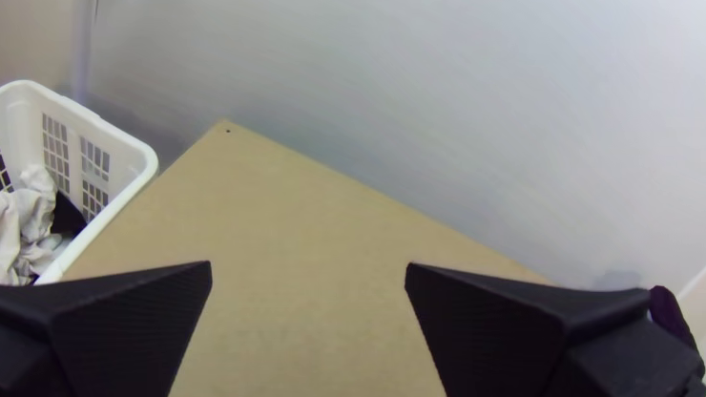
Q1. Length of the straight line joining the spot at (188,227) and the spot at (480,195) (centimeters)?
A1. Approximately 50.8 centimeters.

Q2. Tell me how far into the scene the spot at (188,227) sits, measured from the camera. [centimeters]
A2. Somewhere near 33.6 centimeters.

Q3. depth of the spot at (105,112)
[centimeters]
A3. About 58.8 centimeters.

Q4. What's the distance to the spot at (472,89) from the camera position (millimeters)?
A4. Estimated at 488 millimeters.

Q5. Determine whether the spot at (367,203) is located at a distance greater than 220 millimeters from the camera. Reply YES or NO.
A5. YES.

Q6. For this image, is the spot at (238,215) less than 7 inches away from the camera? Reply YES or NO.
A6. NO.

